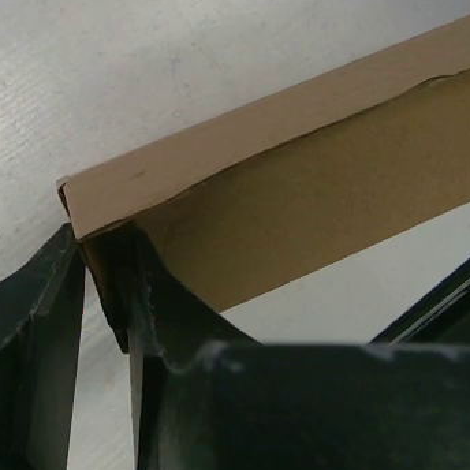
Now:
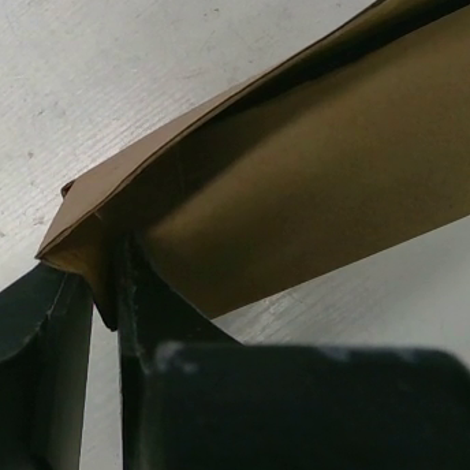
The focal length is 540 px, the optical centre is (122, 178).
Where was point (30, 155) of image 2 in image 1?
out of view
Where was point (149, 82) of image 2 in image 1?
[95, 57]
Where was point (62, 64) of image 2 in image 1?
[2, 31]
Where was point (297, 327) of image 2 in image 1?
hidden
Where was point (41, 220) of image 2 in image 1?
out of view
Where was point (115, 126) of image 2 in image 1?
[59, 100]
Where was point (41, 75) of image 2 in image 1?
out of view
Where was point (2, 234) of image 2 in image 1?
out of view
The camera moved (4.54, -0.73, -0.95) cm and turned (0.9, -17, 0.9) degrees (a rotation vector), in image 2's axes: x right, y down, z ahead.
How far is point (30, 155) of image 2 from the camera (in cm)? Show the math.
Same point in image 1: out of view, so can't triangulate
Estimated depth ≈ 24.9 cm
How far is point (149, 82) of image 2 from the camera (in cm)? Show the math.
Same point in image 1: (95, 57)
Lens distortion: small
Corrected for the turn = (95, 57) rotated by (-0.9, 17, -0.9) degrees = (256, 62)
Shift in x = 256 − 149 = 107 px
Pixels from centre = 256 − 122 = 134 px
Depth = (focal length × move right − pixels from centre × move ahead) ÷ shift = (540 × 4.54 − 134 × (-0.95)) ÷ 107 = (2451.6 − (-127.3)) ÷ 107 = 2578.9 ÷ 107 = 24.1 cm
